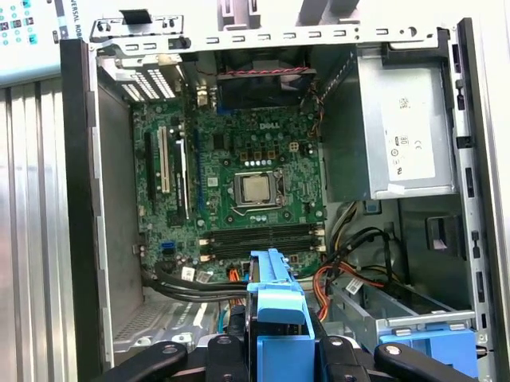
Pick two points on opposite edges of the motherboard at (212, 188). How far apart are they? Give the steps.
True size ~ 24.3 cm
Edge pixels: (137, 192), (321, 183)
Apparent size = sqrt((321 - 137)**2 + (192 - 183)**2) = 184 px
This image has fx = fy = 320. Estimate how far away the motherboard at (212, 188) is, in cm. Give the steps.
Distance from the camera = focal length * true size / apparent size = 320 * 24.3 / 184 = 42.3 cm
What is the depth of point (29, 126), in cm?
42.7
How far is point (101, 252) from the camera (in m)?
0.260
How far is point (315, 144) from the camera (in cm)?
42.4
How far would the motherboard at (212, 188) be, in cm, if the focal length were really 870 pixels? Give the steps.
Distance from the camera = focal length * true size / apparent size = 870 * 24.3 / 184 = 114.9 cm
